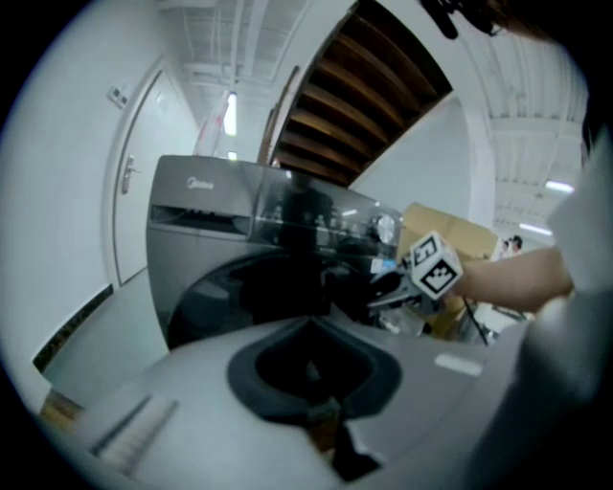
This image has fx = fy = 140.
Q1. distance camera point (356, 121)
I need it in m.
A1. 1.145 m

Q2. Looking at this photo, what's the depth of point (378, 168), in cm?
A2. 166.2 cm

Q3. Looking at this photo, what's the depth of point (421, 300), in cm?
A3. 20.5 cm

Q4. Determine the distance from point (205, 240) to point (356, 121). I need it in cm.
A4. 170.9 cm

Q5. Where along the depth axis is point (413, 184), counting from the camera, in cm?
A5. 127.5 cm

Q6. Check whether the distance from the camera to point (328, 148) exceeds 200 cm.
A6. no

